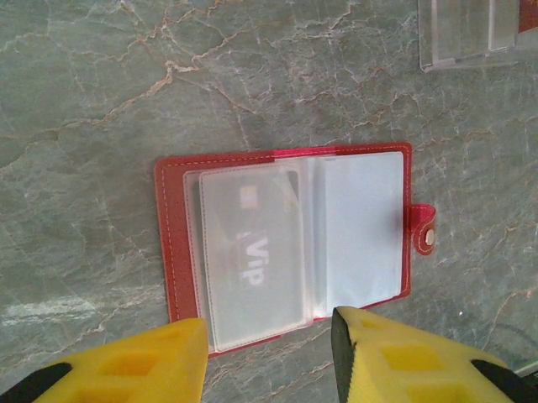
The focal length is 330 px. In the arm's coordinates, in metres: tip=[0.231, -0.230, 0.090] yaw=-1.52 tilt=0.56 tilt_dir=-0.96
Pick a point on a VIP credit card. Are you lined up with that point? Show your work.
VIP credit card: pixel (252, 252)
Where the gripper would land: (199, 254)
Error right in the picture: about 0.026 m
Error up in the picture: about -0.002 m
Picture right, in the arm's axes = (cos(yaw), sin(yaw)) = (cos(-1.52), sin(-1.52)) = (0.051, -0.999)
Picture up, in the arm's axes = (-sin(yaw), cos(yaw)) = (0.999, 0.051)
Move = error right * picture right + error up * picture up = 0.026 * (0.051, -0.999) + (-0.002) * (0.999, 0.051) = (-0.001, -0.026) m
Goal = tip + move = (0.231, -0.230) + (-0.001, -0.026) = (0.230, -0.256) m
Length of the move = sqrt((-0.001)^2 + (-0.026)^2) = 0.026 m
Lined up (within 0.02 m)? 0.026 >= 0.02, so no
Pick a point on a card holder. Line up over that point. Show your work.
Card holder: pixel (172, 243)
Where the gripper would land: (199, 254)
Error right in the picture: about -0.012 m
Error up in the picture: about 0.007 m
Picture right, in the arm's axes = (cos(yaw), sin(yaw)) = (cos(-1.52), sin(-1.52)) = (0.051, -0.999)
Picture up, in the arm's axes = (-sin(yaw), cos(yaw)) = (0.999, 0.051)
Move = error right * picture right + error up * picture up = -0.012 * (0.051, -0.999) + 0.007 * (0.999, 0.051) = (0.006, 0.012) m
Goal = tip + move = (0.231, -0.230) + (0.006, 0.012) = (0.237, -0.218) m
Length of the move = sqrt(0.006^2 + 0.012^2) = 0.013 m
Already lined up (within 0.02 m)? 0.013 < 0.02, so yes
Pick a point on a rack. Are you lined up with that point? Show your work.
Rack: pixel (471, 38)
Where the gripper would land: (199, 254)
Error right in the picture: about 0.192 m
Error up in the picture: about 0.119 m
Picture right, in the arm's axes = (cos(yaw), sin(yaw)) = (cos(-1.52), sin(-1.52)) = (0.051, -0.999)
Picture up, in the arm's axes = (-sin(yaw), cos(yaw)) = (0.999, 0.051)
Move = error right * picture right + error up * picture up = 0.192 * (0.051, -0.999) + 0.119 * (0.999, 0.051) = (0.129, -0.186) m
Goal = tip + move = (0.231, -0.230) + (0.129, -0.186) = (0.360, -0.416) m
Length of the move = sqrt(0.129^2 + (-0.186)^2) = 0.226 m
Lined up (within 0.02 m)? 0.226 >= 0.02, so no
